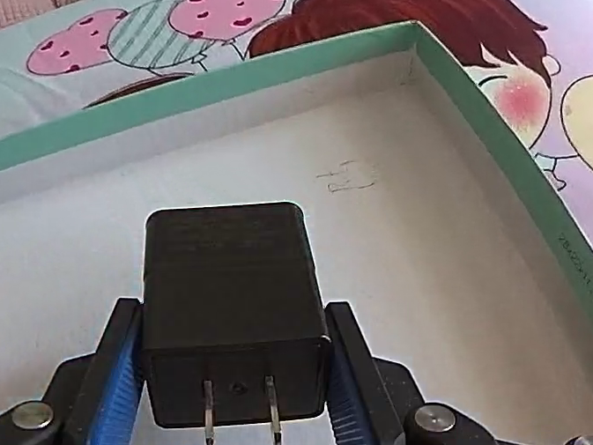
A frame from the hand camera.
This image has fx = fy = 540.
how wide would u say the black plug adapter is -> 0.036 m
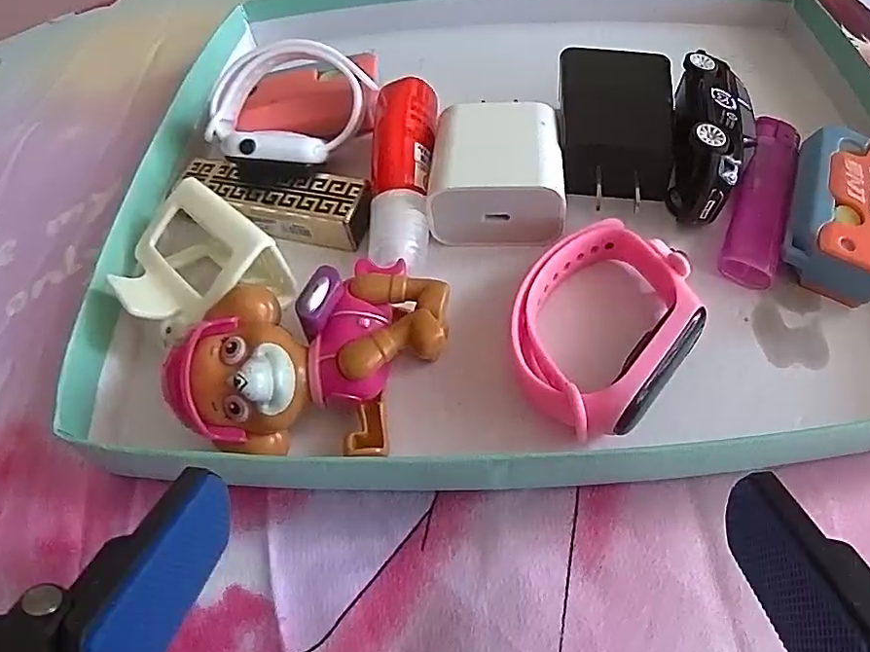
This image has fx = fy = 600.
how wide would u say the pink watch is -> 0.049 m
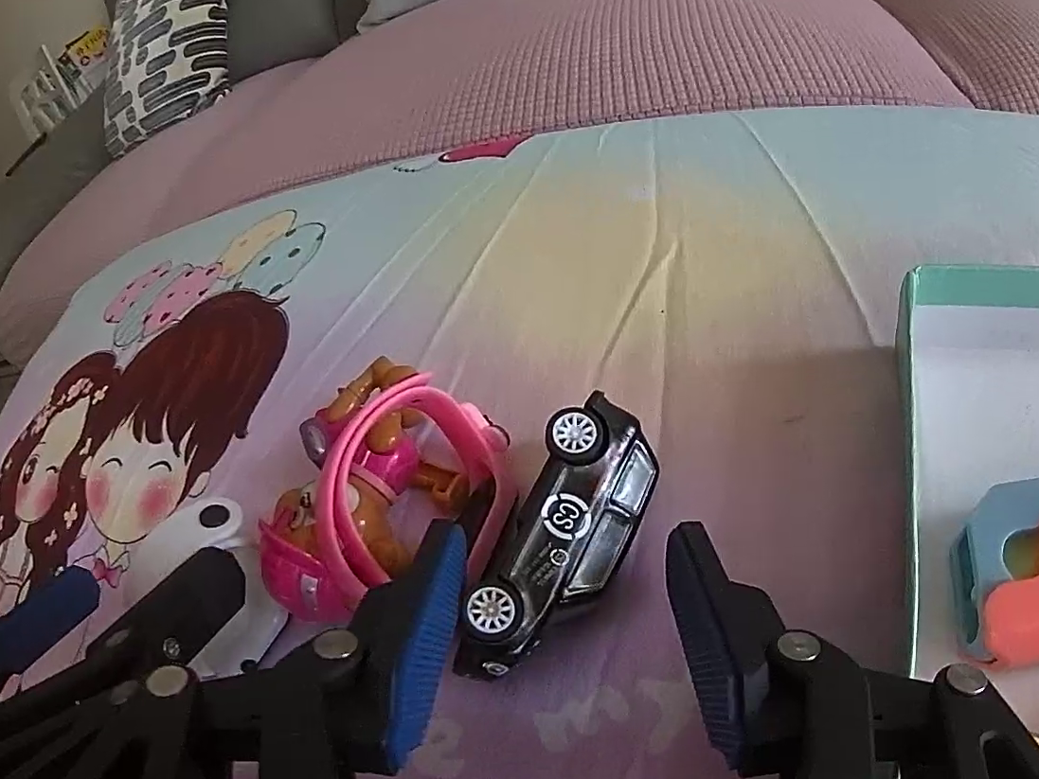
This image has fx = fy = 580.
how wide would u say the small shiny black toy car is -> 0.026 m
